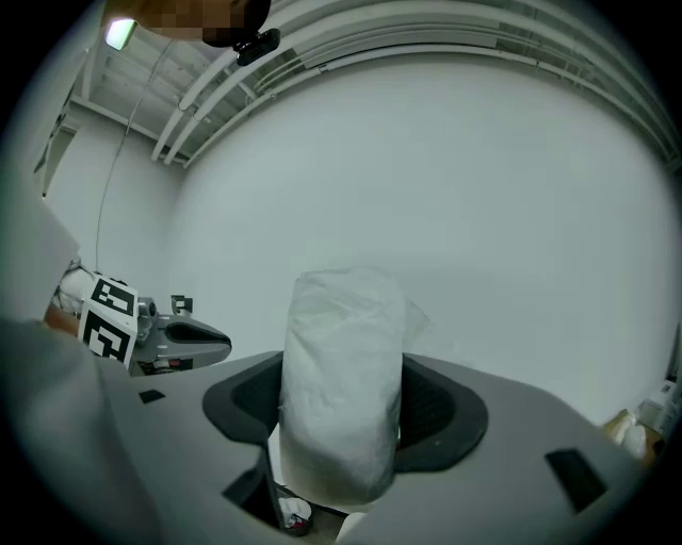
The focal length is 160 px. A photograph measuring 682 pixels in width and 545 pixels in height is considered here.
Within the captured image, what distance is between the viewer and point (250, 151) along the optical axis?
2.449 feet

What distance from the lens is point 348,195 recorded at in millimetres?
459

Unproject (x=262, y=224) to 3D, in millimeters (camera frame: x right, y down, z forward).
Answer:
(-309, -188, 586)

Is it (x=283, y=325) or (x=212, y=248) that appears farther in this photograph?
(x=212, y=248)

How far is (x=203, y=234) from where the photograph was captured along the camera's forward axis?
32.03 inches

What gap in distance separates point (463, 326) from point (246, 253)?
0.759m

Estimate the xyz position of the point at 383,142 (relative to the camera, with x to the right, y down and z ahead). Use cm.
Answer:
(14.1, -43.3, 44.1)

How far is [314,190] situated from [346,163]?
14.1 centimetres

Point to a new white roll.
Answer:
(341,362)

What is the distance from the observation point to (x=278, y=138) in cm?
66.2

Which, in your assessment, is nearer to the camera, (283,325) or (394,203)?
(394,203)

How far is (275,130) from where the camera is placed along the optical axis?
0.694m

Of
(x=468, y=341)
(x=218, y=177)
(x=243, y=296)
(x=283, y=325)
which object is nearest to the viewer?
(x=468, y=341)

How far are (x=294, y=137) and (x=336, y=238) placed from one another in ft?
1.957

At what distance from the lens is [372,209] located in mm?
427

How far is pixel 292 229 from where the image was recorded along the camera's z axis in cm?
52.1

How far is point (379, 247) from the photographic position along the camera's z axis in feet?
1.341

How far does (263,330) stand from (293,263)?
0.270 meters
